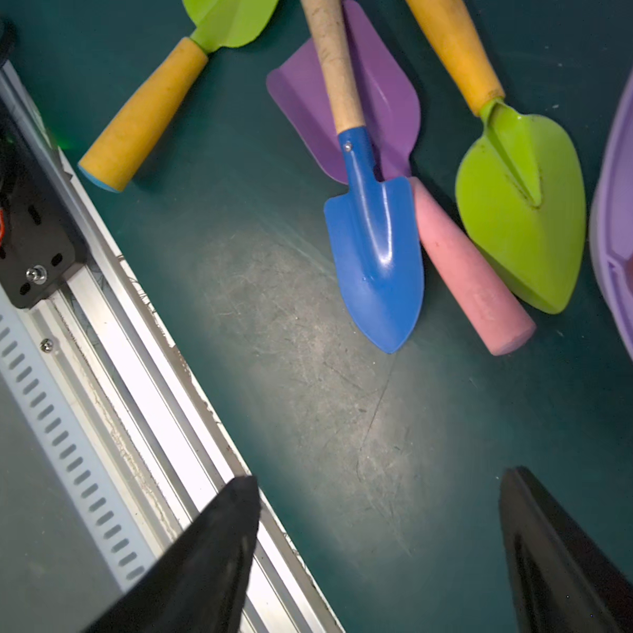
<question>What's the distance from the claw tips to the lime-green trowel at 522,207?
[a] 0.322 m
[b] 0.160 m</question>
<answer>b</answer>
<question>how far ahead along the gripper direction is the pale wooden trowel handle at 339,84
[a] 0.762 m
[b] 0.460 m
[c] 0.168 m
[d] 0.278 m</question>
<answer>c</answer>
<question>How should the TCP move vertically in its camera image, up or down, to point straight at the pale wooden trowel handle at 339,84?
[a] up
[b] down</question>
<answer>a</answer>
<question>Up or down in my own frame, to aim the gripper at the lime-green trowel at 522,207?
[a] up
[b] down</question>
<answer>a</answer>
